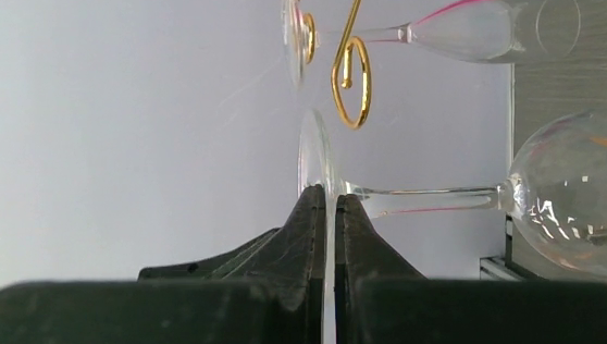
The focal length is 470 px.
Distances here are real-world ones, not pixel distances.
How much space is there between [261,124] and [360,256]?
57.4 centimetres

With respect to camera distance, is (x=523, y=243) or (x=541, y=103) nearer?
(x=541, y=103)

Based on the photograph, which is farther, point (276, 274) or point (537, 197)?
point (537, 197)

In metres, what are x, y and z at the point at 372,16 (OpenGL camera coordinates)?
(0.100, 0.224, -0.664)

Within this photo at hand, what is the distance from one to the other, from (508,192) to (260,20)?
1.724 ft

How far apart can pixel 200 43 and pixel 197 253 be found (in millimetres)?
284

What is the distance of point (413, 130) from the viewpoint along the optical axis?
69.8 cm

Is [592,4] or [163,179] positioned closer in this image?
[592,4]

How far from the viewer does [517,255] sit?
65.9cm

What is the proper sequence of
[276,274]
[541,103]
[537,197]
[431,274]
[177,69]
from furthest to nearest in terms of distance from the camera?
[431,274] > [177,69] > [541,103] > [537,197] > [276,274]

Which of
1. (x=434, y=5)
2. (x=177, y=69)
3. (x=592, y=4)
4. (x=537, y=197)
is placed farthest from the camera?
(x=434, y=5)

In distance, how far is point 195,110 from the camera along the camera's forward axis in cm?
63.7

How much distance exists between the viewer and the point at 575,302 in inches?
1.29

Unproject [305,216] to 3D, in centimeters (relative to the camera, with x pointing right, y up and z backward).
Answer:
(0.1, -1.1, -11.9)

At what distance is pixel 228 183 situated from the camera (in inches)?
25.98

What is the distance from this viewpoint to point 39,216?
0.62 meters

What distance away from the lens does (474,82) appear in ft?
2.32

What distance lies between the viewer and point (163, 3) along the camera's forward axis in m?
0.61

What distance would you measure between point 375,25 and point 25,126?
0.48 m

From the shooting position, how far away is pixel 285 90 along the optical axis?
25.83 inches

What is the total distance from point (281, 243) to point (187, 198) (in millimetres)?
572

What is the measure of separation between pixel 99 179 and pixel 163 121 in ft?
0.36

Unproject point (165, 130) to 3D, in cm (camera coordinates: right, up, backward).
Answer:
(-18.0, 5.6, -63.5)
